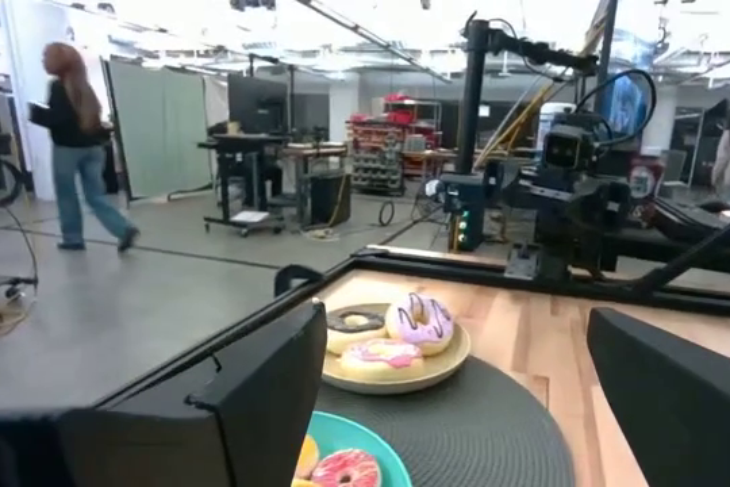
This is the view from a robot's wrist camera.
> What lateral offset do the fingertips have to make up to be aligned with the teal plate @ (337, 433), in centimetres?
7.4 centimetres to the left
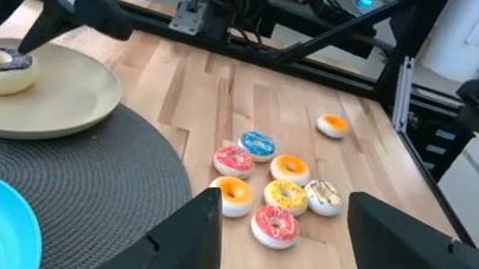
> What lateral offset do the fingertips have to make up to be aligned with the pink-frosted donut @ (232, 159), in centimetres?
3.7 centimetres to the left
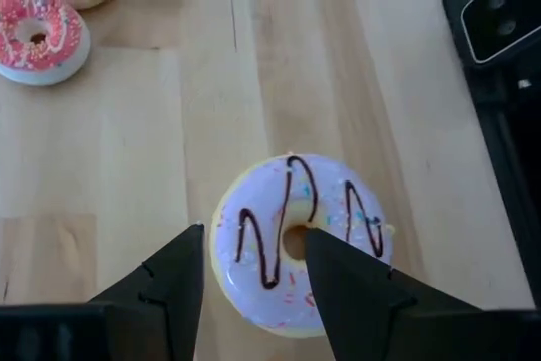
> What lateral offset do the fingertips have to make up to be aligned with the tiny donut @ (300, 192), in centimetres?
2.0 centimetres to the right
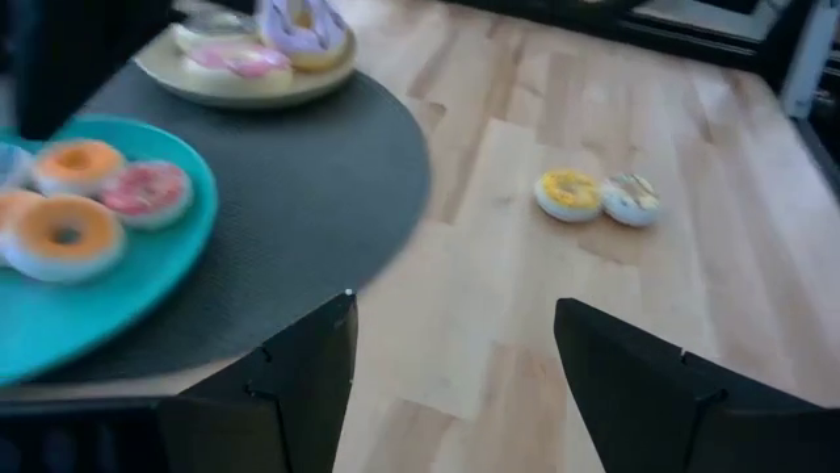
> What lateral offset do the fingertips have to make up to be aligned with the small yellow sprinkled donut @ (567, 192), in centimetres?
9.4 centimetres to the right
